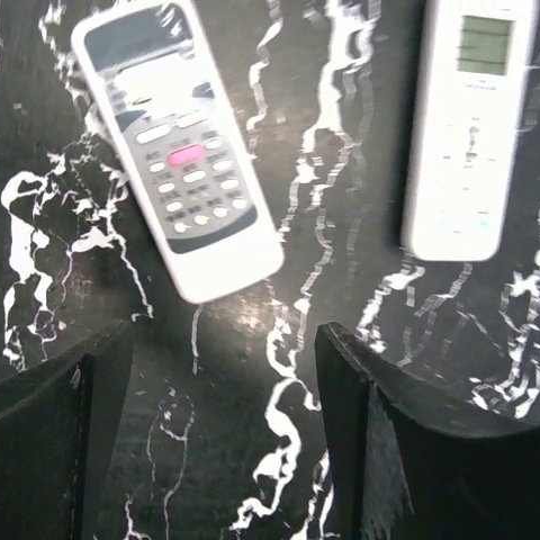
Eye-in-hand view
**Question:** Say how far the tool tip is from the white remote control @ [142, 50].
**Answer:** 5.2 inches

